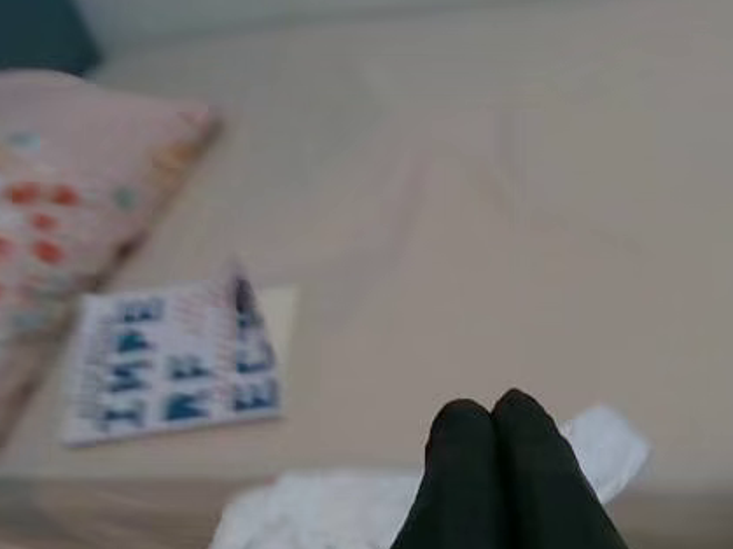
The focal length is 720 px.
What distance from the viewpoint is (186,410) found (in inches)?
23.01

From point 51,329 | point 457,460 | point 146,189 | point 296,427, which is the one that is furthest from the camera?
point 146,189

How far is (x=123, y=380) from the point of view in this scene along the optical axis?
2.035 feet

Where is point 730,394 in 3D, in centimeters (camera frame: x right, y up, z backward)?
(25.2, -8.3, -46.6)

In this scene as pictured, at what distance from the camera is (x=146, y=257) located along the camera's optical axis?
0.772 m

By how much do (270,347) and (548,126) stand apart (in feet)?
1.312

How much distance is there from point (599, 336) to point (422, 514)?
0.492 m

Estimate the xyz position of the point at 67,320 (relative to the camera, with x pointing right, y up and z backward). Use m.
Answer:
(-0.283, -0.045, -0.706)

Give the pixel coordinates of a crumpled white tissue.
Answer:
(312, 544)

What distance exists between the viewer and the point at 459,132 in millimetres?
813

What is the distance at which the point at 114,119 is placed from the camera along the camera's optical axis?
84.6 centimetres

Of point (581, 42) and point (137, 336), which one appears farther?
point (581, 42)

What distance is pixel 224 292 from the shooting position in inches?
26.07

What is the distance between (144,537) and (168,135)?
47.6cm

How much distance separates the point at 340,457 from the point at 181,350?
0.188m

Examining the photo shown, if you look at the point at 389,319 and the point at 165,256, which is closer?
the point at 389,319

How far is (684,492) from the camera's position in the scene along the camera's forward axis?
0.431 meters

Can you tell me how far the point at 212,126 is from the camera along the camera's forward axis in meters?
0.934
